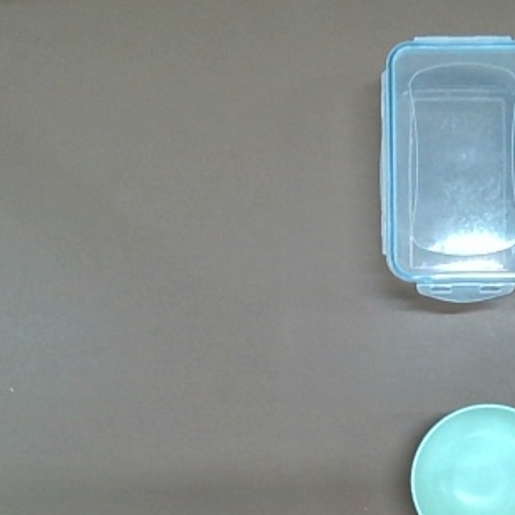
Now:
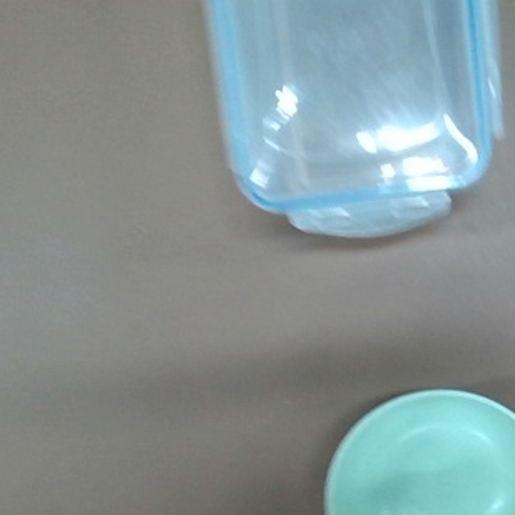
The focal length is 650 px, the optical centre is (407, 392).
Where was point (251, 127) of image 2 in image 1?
[398, 227]
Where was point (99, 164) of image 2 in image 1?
[280, 237]
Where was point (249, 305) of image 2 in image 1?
[367, 339]
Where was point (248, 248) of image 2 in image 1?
[371, 302]
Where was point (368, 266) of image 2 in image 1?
[449, 323]
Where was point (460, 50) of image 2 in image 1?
out of view
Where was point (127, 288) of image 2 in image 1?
[285, 319]
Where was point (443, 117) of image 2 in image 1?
out of view
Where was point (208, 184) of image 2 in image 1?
[351, 259]
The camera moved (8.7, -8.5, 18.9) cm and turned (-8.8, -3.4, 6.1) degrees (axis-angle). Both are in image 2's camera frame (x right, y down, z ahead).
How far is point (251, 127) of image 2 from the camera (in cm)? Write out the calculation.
Same point in image 1: (398, 227)
Lens distortion: small
Without the rotation = (398, 227) rotated by (8.8, 3.4, -6.1) degrees = (413, 116)
Parallax in x = 413 - 251 = 162 px
Pixels from centre = 413 - 407 = 6 px
Depth = (focal length · move right - pixels from centre · move ahead) / parallax = (650 · 8.7 - 6 · 18.9) / 162 = (5655 - 113.4) / 162 = 5541.6 / 162 = 34.2 cm
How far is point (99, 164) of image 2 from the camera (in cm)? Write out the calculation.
Same point in image 1: (280, 237)
Lens distortion: small
Without the rotation = (280, 237) rotated by (8.8, 3.4, -6.1) degrees = (293, 142)
Parallax in x = 293 - 99 = 194 px
Pixels from centre = 293 - 407 = -114 px
Depth = (focal length · move right - pixels from centre · move ahead) / parallax = (650 · 8.7 - (-114) · 18.9) / 194 = (5655 - (-2154.6)) / 194 = 7809.6 / 194 = 40.3 cm
